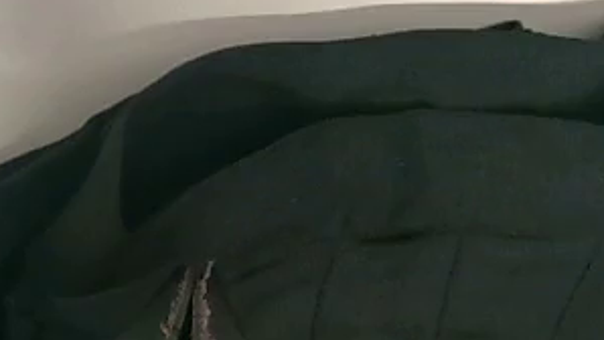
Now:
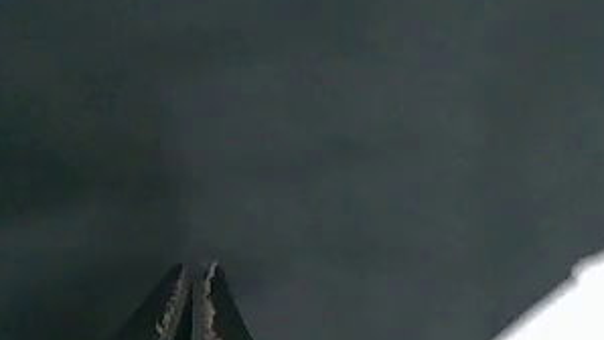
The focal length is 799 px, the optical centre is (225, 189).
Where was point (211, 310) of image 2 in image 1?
on the gripper
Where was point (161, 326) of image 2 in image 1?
on the gripper
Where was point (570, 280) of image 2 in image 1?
out of view
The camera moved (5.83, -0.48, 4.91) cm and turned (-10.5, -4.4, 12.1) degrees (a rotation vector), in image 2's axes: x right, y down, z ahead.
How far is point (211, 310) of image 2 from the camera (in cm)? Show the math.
In image 1: it moves with the camera, so can't triangulate
Estimated depth: about 11.9 cm
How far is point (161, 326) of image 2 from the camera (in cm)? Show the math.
In image 1: it moves with the camera, so can't triangulate
Estimated depth: about 11.1 cm
